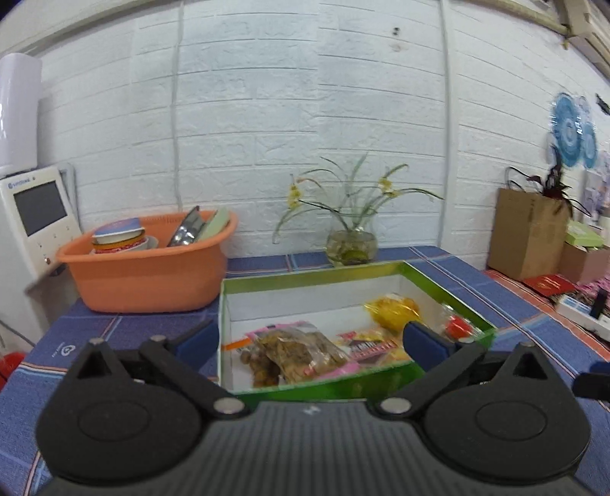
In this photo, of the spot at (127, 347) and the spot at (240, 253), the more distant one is the spot at (240, 253).
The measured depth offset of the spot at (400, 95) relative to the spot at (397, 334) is 28 cm.
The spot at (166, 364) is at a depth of 8 cm.
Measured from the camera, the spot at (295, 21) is 48 cm away.
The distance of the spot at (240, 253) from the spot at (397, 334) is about 44 cm.
